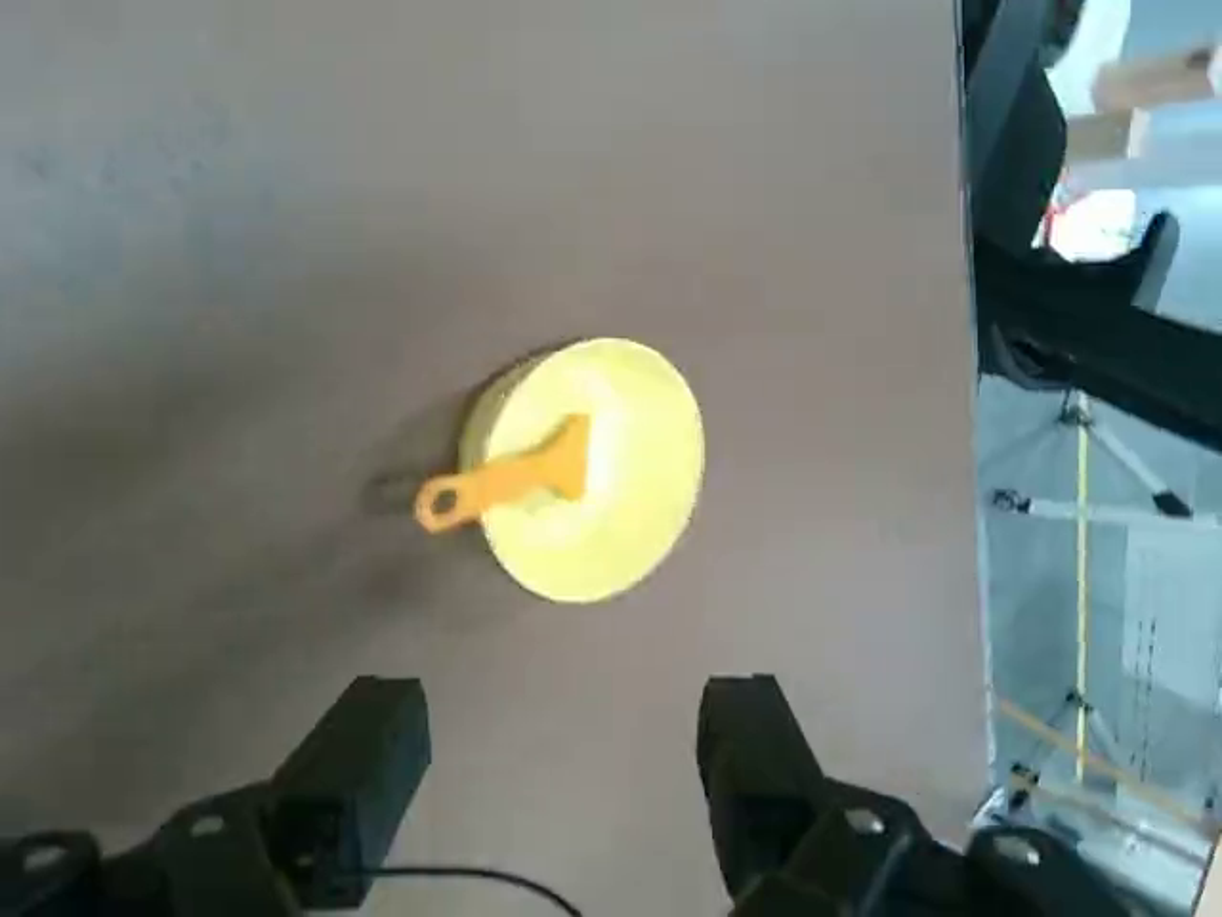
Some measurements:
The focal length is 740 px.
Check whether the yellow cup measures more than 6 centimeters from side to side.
yes
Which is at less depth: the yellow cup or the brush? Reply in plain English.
The brush.
